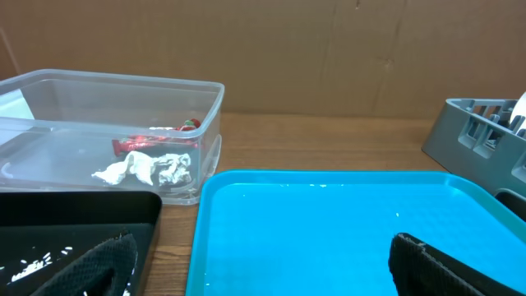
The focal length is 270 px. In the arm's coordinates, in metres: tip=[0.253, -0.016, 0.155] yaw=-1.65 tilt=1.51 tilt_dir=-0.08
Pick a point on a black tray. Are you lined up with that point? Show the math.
Black tray: pixel (52, 221)
Going straight down, the gripper lands: below the picture
Offset right in the picture ≈ -0.222 m
Offset up in the picture ≈ 0.146 m
Picture right, in the arm's axes = (cos(yaw), sin(yaw)) = (cos(-1.65), sin(-1.65)) = (-0.079, -0.997)
Picture up, in the arm's axes = (-sin(yaw), cos(yaw)) = (0.997, -0.079)
Move = offset right × picture right + offset up × picture up = -0.222 × (-0.079, -0.997) + 0.146 × (0.997, -0.079) = (0.163, 0.210) m
New position = tip + move = (0.253, -0.016) + (0.163, 0.210) = (0.416, 0.194) m
Length of the move = √(0.163² + 0.210²) = 0.266 m
Lined up (within 0.02 m)? 0.266 ≥ 0.02, so no
